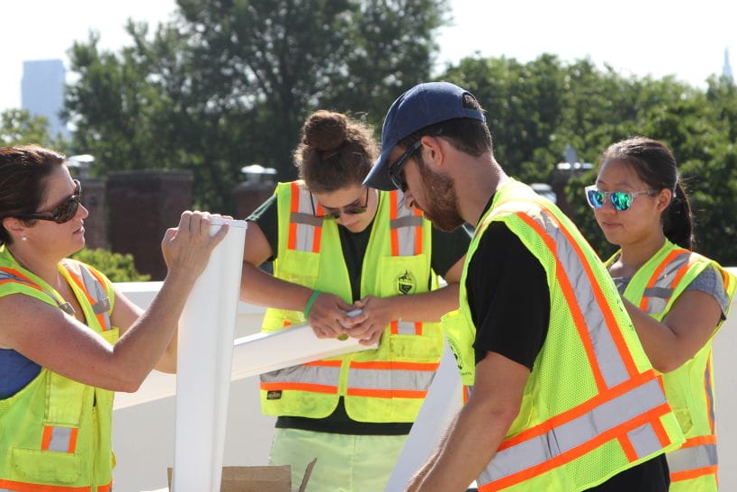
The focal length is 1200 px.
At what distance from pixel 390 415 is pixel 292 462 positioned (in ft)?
1.15

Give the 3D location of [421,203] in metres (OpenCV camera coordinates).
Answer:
(0.11, -0.09, 2.54)

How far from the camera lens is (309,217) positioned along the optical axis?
398 centimetres

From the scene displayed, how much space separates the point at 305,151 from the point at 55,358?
1.40 metres

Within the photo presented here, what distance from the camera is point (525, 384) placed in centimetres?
235

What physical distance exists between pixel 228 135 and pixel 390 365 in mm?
50067

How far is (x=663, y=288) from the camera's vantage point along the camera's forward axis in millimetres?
3363

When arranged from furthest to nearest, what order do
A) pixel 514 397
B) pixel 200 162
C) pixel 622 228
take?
pixel 200 162 > pixel 622 228 > pixel 514 397

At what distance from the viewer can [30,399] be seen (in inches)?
107

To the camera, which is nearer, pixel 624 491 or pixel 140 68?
pixel 624 491

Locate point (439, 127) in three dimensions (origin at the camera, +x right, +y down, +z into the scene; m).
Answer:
(0.15, -0.24, 2.48)

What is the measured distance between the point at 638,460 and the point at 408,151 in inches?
30.0

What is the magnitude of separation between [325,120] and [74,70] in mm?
53028

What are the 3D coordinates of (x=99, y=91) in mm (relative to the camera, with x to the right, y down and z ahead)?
(-12126, -6959, 53555)

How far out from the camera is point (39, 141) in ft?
190

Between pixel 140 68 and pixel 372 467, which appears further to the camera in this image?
pixel 140 68

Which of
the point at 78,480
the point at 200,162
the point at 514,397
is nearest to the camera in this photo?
the point at 514,397

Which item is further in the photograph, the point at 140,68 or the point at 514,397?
the point at 140,68

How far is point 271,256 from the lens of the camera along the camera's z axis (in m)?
4.08

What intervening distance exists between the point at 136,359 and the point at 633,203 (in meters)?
1.53

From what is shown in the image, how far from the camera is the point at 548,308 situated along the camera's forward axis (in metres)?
2.32

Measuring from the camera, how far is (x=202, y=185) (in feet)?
172

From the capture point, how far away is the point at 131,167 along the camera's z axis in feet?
173
